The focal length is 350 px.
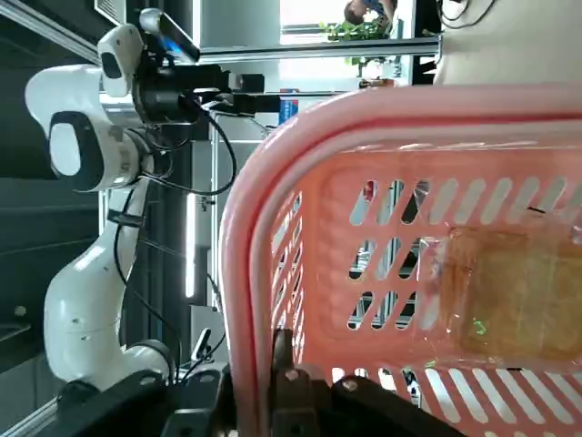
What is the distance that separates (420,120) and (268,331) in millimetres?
73

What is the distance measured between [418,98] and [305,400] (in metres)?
0.082

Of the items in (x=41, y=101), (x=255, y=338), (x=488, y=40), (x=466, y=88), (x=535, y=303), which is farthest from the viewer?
(x=488, y=40)

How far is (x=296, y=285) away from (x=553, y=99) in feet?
0.544

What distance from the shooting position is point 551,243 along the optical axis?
0.245m

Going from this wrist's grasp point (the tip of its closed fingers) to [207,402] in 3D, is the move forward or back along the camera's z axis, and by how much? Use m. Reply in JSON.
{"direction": "back", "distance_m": 0.063}

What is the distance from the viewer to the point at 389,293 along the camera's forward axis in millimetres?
268

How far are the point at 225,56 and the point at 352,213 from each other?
1.138 m

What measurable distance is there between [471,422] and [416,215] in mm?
134

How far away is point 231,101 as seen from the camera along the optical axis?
486mm

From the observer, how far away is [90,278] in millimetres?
555

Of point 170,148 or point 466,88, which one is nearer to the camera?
point 466,88

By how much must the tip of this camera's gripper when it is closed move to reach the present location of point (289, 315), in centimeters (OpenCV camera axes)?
(0.7, -0.2, 4.0)

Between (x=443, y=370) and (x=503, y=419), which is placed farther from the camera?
(x=443, y=370)

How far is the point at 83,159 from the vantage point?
18.64 inches

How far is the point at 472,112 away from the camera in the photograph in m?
0.082

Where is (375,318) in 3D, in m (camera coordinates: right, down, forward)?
(0.064, 0.076, 0.271)

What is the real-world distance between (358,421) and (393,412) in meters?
0.010

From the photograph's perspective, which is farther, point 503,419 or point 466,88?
point 503,419

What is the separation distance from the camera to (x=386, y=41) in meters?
1.138

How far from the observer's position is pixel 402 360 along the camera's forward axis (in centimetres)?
26.0

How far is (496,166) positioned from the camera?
22.9 centimetres

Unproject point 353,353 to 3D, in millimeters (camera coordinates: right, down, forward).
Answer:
(46, 101, 265)

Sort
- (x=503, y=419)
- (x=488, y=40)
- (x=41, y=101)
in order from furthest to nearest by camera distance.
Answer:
(x=488, y=40) → (x=41, y=101) → (x=503, y=419)

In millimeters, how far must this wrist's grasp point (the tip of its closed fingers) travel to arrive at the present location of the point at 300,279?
76

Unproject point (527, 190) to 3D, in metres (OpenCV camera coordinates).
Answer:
(0.160, -0.020, 0.237)

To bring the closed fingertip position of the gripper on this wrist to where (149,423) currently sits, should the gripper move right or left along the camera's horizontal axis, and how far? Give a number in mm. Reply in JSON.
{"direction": "left", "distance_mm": 29}
